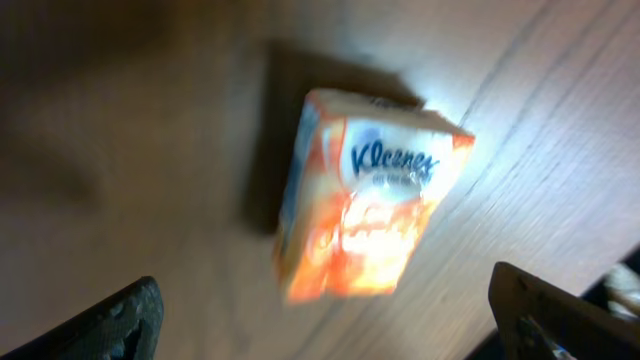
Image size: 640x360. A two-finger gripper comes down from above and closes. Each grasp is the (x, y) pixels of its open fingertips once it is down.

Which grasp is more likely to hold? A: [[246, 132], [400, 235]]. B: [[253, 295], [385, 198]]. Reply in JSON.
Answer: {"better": "A", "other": "finger_hits_object"}

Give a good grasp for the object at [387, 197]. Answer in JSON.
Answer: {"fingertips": [[251, 110], [483, 102]]}

